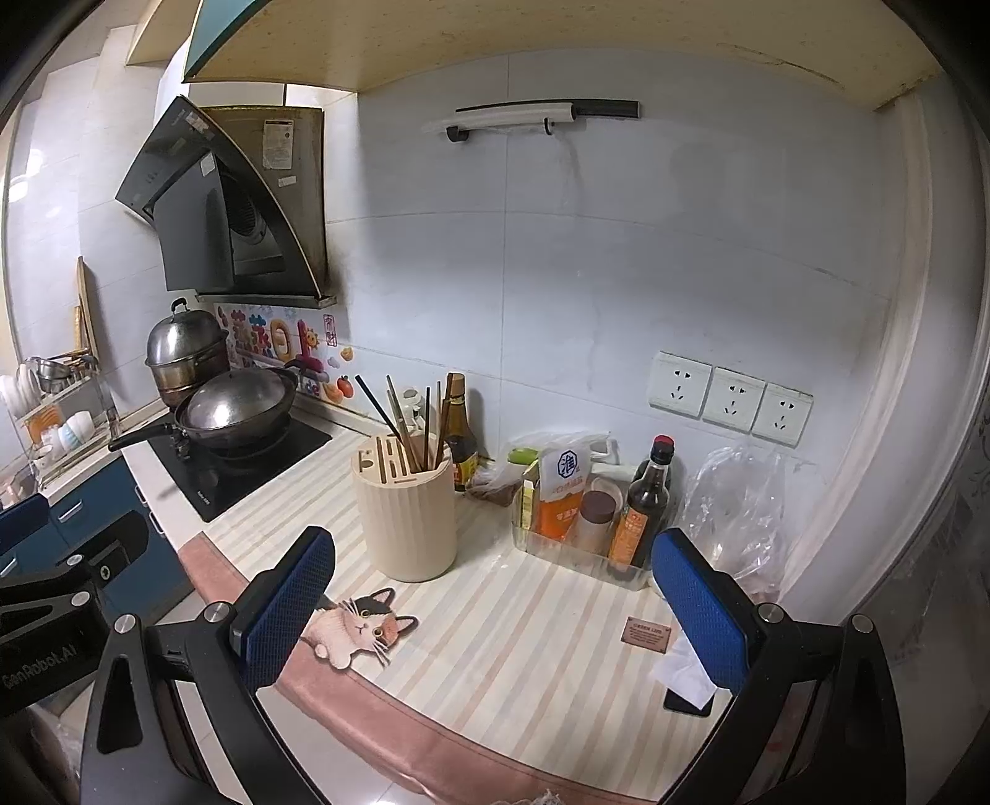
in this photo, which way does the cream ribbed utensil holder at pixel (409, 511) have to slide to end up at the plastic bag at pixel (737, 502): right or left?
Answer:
Right
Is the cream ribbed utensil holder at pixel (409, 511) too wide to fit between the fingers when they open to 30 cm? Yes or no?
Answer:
No
